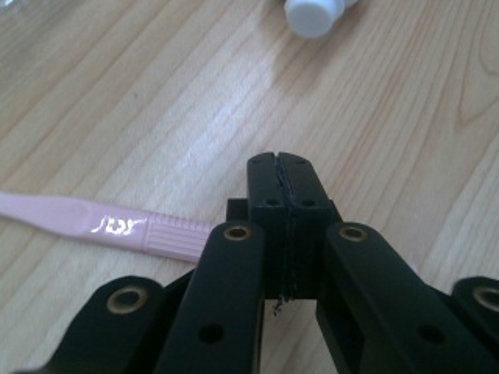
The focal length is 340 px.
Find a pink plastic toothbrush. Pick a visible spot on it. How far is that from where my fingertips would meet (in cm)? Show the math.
Where the fingertips would meet: at (284, 193), depth ≈ 11.2 cm
Pink plastic toothbrush: at (72, 220), depth ≈ 10.8 cm
Ahead = object depth - fingertip depth = 10.8 - 11.2 = -0.4 cm
Right of the fingertips ≈ -6.8 cm
Down from the fingertips ≈ 0.9 cm
Distance = √(ahead² + right² + down²) = √((-0.4)² + (-6.8)² + 0.9²) = 6.9 cm
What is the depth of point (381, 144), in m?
0.125
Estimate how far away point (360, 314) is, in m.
0.060
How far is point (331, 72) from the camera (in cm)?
13.2
